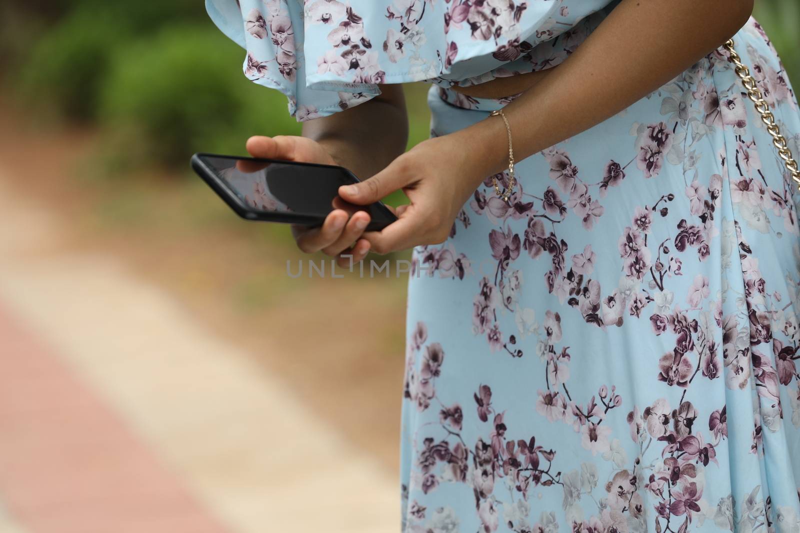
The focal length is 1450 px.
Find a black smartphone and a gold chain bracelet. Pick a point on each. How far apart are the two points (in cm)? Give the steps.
Black smartphone: at (284, 190), depth ~ 99.7 cm
Gold chain bracelet: at (510, 161), depth ~ 105.1 cm
Offset in the image plane ~ 16.1 cm
Depth offset = 105.1 - 99.7 = 5.4 cm
Straight-line distance = sqrt(offset in the image plane**2 + depth offset**2) = sqrt(16.1**2 + 5.4**2) = 17.0 cm
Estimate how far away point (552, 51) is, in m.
1.066
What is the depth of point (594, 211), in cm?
108.6
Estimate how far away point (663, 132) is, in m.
1.062
